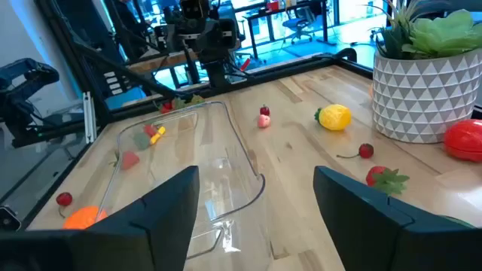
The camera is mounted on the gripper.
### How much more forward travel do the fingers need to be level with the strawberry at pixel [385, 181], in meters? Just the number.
0.151

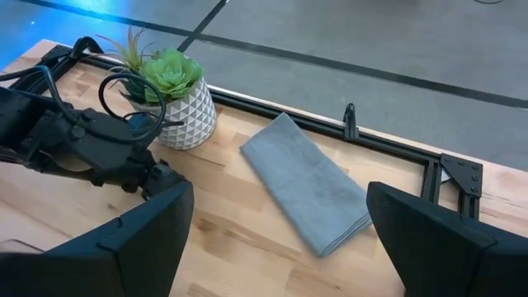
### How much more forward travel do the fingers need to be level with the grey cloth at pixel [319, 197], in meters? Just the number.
0.289

